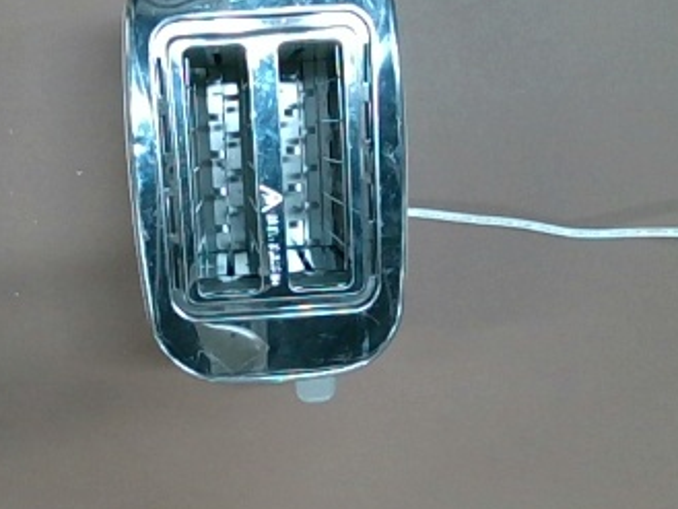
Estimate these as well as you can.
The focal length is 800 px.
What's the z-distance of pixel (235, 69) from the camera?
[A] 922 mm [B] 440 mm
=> B
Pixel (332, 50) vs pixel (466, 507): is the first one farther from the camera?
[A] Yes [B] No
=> B
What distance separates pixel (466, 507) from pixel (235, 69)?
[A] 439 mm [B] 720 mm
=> A
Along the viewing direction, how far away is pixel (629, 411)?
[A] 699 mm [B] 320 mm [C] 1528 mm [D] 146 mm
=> A
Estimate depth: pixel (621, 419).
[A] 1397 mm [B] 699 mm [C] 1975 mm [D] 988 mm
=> B
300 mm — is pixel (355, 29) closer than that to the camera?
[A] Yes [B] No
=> B
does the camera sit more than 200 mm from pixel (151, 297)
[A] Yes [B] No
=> A
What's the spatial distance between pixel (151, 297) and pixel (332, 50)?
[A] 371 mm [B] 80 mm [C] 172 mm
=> C
